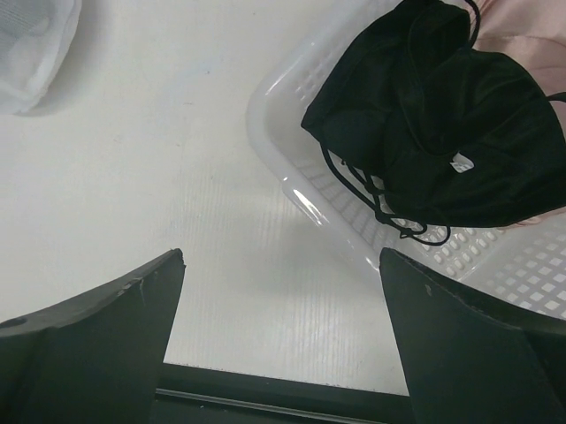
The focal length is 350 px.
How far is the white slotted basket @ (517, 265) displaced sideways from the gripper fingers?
Right: 19.4 centimeters
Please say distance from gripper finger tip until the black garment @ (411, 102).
15.5 centimeters
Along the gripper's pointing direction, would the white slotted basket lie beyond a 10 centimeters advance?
No
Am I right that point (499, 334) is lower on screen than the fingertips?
Yes
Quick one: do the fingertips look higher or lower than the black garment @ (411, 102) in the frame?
Lower
